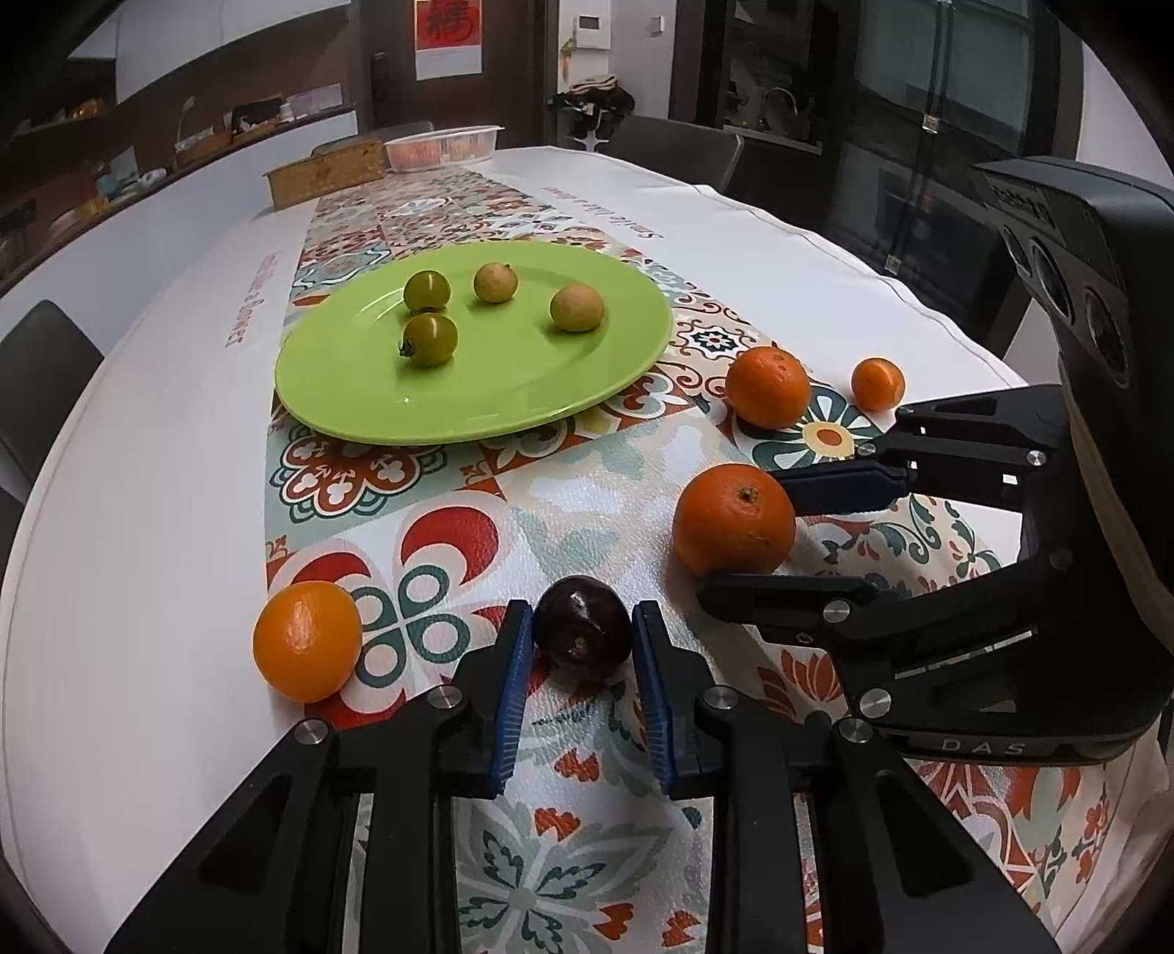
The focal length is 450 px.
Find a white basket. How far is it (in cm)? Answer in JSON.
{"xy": [445, 145], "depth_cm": 69.0}
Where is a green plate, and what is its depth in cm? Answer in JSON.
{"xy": [367, 412], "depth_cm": 17.4}
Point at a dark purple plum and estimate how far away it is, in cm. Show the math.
Position in the image: (584, 632)
Edge pixels: (556, 667), (611, 588)
Span in pixels = √((611 - 556)² + (667 - 588)²) = 96 px
Physical span ≈ 2.6 cm
Distance = focal length × physical span / span in pixels = 450 × 2.6 / 96 = 12.2 cm
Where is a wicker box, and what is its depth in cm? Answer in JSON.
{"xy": [327, 173], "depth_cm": 63.2}
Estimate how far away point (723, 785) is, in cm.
6.3
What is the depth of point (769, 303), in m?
0.29
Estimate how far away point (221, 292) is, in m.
0.34
